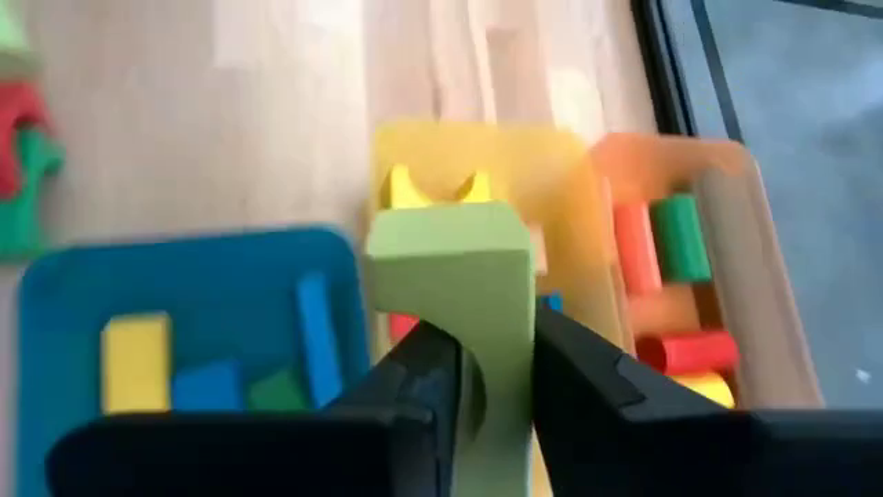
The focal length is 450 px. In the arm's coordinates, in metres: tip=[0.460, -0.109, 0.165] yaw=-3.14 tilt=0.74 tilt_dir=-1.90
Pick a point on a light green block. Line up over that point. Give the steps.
Light green block: at (449, 269)
Spot straight below the gripper: (378, 370)
Gap right in the image ≈ -0.018 m, after correcting for the viewing angle (in raw pixels, the point is right of the landing spot)
Gap up in the image ≈ 0.004 m
Image right, in the arm's axes = (cos(yaw), sin(yaw)) = (cos(-3.14), sin(-3.14)) = (-1.000, -0.002)
Image up, in the arm's axes = (-sin(yaw), cos(yaw)) = (0.002, -1.000)
Move = gap right × image right + gap up × image up = -0.018 × (-1.000, -0.002) + 0.004 × (0.002, -1.000) = (0.018, -0.004) m
New position = tip + move = (0.460, -0.109) + (0.018, -0.004) = (0.478, -0.113) m
Distance to move = √(0.018² + (-0.004)²) = 0.018 m
Lined up before the move (within 0.02 m)? 0.018 < 0.02, so yes
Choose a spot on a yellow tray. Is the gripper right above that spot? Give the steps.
Yellow tray: at (476, 153)
Spot straight below the gripper: (378, 370)
Gap right in the image ≈ 0.046 m
Gap up in the image ≈ 0.123 m
Image right, in the arm's axes = (cos(yaw), sin(yaw)) = (cos(-3.14), sin(-3.14)) = (-1.000, -0.002)
Image up, in the arm's axes = (-sin(yaw), cos(yaw)) = (0.002, -1.000)
Move = gap right × image right + gap up × image up = 0.046 × (-1.000, -0.002) + 0.123 × (0.002, -1.000) = (-0.046, -0.123) m
New position = tip + move = (0.460, -0.109) + (-0.046, -0.123) = (0.414, -0.232) m
Distance to move = √((-0.046)² + (-0.123)²) = 0.131 m
Lined up (within 0.02 m)? 0.131 ≥ 0.02, so no
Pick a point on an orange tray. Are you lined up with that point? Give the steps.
Orange tray: at (711, 181)
Spot straight below the gripper: (378, 370)
Gap right in the image ≈ 0.227 m
Gap up in the image ≈ 0.133 m
Image right, in the arm's axes = (cos(yaw), sin(yaw)) = (cos(-3.14), sin(-3.14)) = (-1.000, -0.002)
Image up, in the arm's axes = (-sin(yaw), cos(yaw)) = (0.002, -1.000)
Move = gap right × image right + gap up × image up = 0.227 × (-1.000, -0.002) + 0.133 × (0.002, -1.000) = (-0.227, -0.133) m
New position = tip + move = (0.460, -0.109) + (-0.227, -0.133) = (0.233, -0.242) m
Distance to move = √((-0.227)² + (-0.133)²) = 0.263 m
Lined up (within 0.02 m)? 0.263 ≥ 0.02, so no
